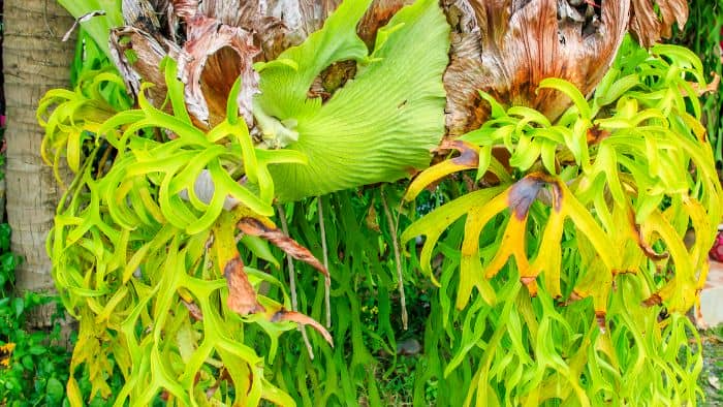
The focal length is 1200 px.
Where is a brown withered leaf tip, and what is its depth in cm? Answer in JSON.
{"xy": [280, 242], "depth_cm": 186.5}
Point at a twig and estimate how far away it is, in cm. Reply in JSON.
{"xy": [292, 281], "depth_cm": 219.4}
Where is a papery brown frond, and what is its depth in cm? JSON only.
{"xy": [216, 68], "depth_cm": 191.0}
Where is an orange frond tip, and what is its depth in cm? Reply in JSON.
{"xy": [302, 321], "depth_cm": 187.9}
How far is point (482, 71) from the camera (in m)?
1.96
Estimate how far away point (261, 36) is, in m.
1.90
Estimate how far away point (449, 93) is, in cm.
197.6
